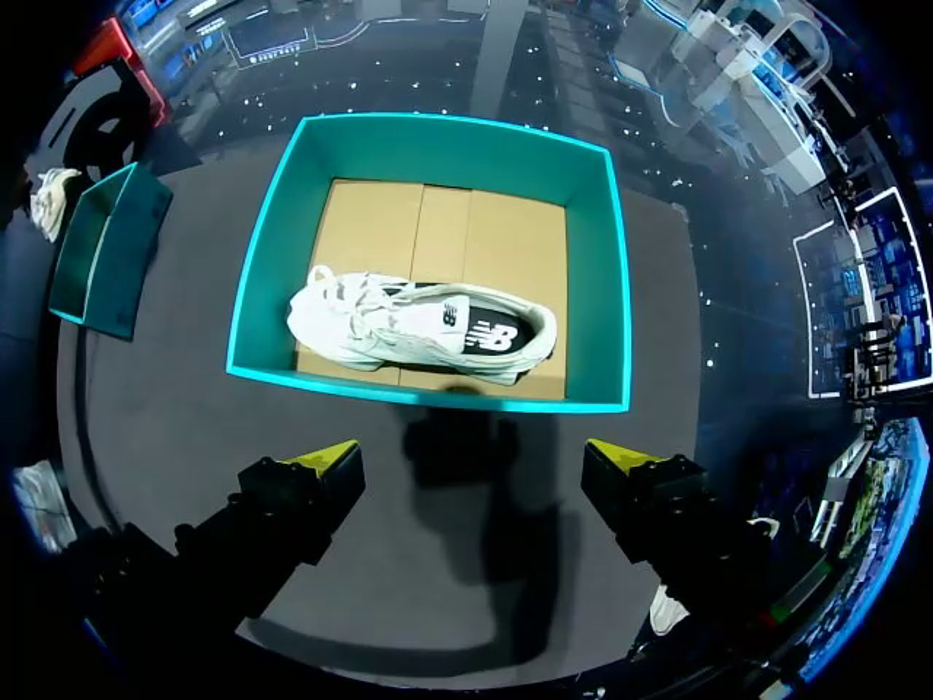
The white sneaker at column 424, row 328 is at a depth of 0.28 meters.
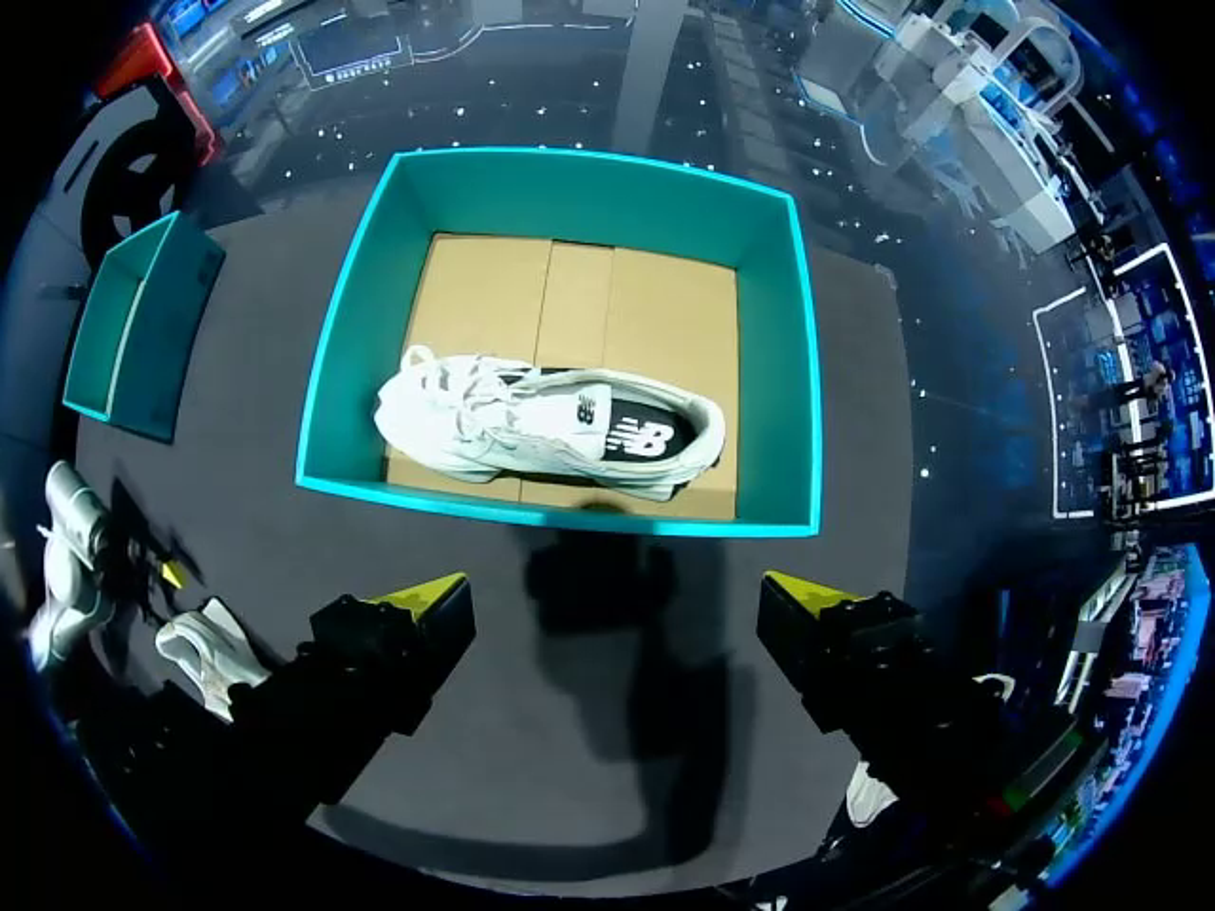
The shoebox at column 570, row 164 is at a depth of 0.29 meters.
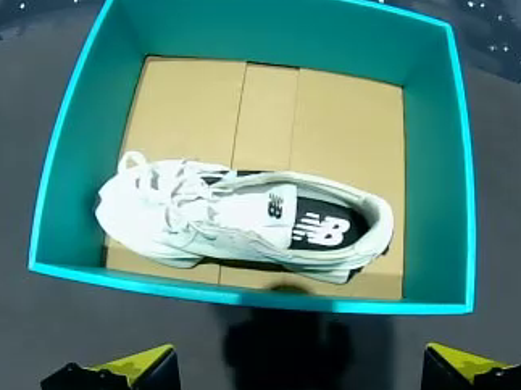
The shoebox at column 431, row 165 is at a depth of 0.34 meters.
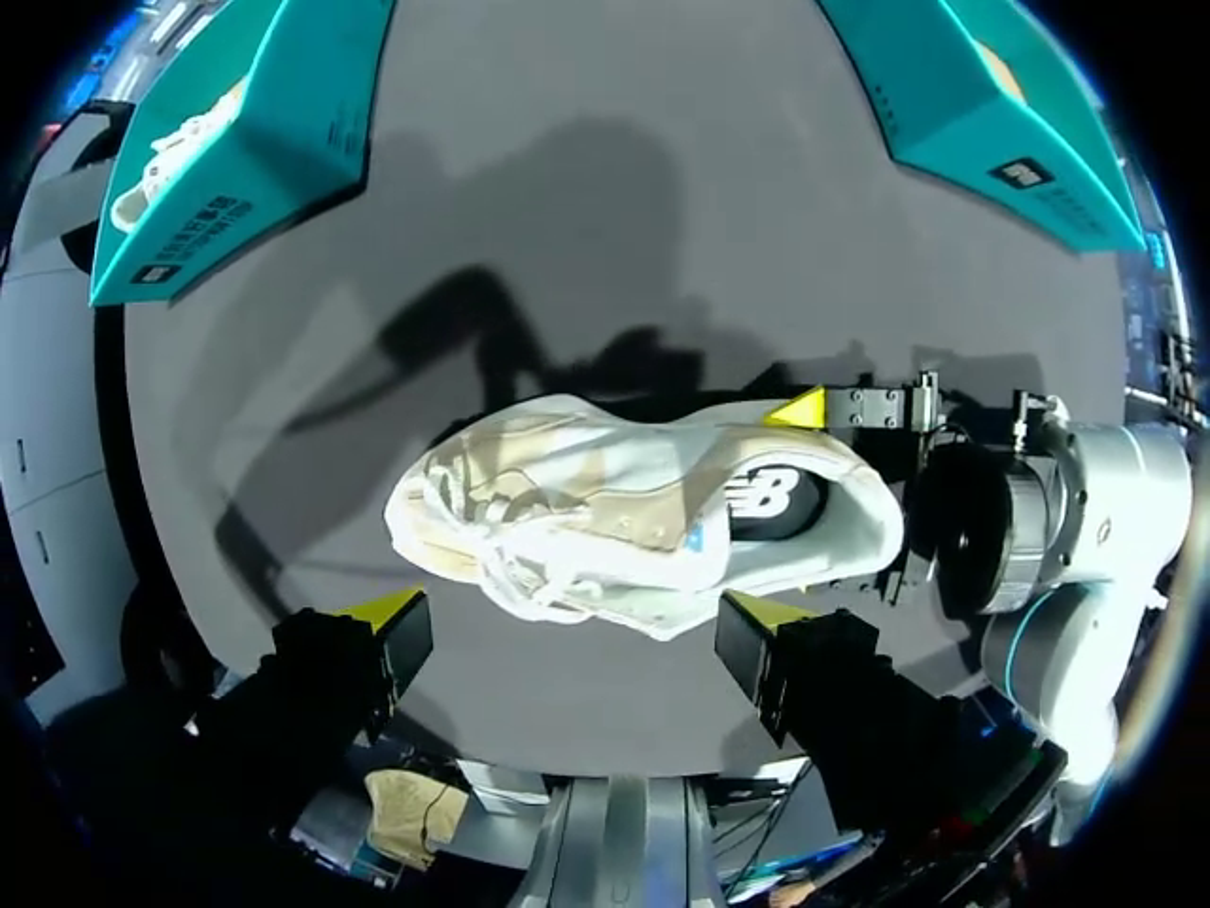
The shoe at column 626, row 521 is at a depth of 0.16 meters.
